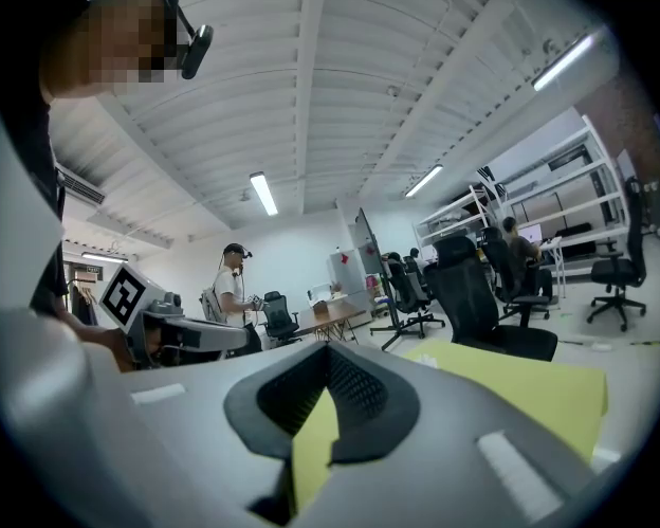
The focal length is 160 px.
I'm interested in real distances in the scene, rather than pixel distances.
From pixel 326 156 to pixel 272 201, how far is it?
1.099m

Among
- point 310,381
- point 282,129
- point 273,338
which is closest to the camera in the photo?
point 310,381

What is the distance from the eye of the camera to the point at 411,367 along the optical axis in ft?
0.255

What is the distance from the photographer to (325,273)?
11.306 ft

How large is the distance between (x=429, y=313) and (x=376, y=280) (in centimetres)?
112.0

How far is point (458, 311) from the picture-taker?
75.6 cm

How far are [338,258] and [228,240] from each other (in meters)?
2.441

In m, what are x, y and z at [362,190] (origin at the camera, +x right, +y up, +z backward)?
(0.751, 1.700, -3.480)

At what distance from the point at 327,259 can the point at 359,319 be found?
1.397m

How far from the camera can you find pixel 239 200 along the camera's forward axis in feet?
6.850

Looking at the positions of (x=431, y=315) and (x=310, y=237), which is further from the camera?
(x=310, y=237)

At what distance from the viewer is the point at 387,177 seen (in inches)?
123.47

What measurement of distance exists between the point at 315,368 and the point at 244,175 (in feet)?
8.921

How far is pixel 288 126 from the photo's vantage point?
4.851 ft

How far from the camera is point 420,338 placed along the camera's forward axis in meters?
1.798

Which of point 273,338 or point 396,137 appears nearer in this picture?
point 396,137

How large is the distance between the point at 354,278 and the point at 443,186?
10.640ft

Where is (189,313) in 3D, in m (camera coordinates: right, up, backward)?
(-3.100, -1.115, -2.792)

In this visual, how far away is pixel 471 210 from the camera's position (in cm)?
386.5

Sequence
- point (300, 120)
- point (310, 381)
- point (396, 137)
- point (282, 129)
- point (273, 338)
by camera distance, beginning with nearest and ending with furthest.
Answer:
point (310, 381), point (300, 120), point (282, 129), point (396, 137), point (273, 338)

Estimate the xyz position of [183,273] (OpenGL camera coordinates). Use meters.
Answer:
(-3.310, -0.229, -2.865)

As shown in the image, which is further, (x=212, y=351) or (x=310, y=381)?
(x=212, y=351)

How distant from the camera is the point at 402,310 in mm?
2064
